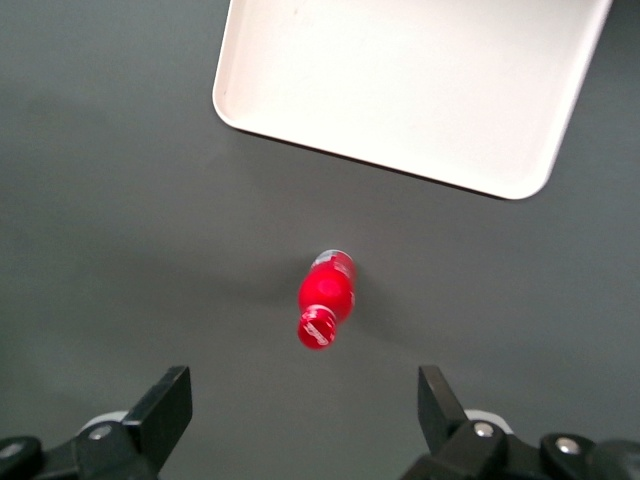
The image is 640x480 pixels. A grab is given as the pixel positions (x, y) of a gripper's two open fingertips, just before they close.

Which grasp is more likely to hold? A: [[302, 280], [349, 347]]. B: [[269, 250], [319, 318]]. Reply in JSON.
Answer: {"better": "A", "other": "finger_hits_object"}

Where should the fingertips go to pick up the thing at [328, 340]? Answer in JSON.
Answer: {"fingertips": [[289, 311], [350, 325]]}

